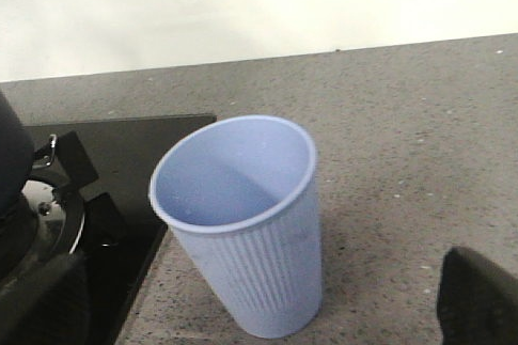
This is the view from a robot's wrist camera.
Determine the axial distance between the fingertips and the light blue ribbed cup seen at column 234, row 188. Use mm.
173
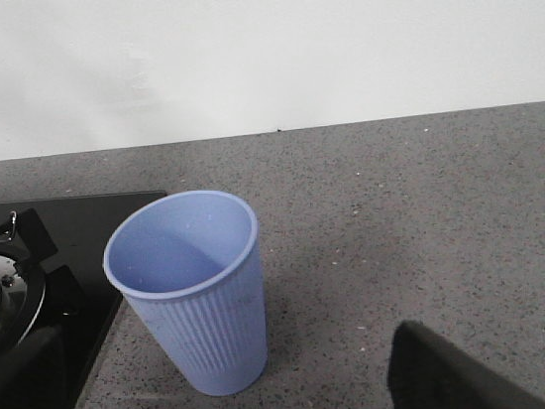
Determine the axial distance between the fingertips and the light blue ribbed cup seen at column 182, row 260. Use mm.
175
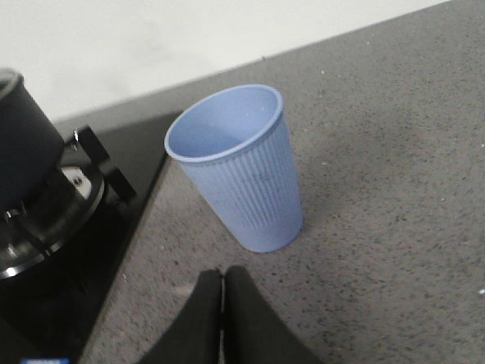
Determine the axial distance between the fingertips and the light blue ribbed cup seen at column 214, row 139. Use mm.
191
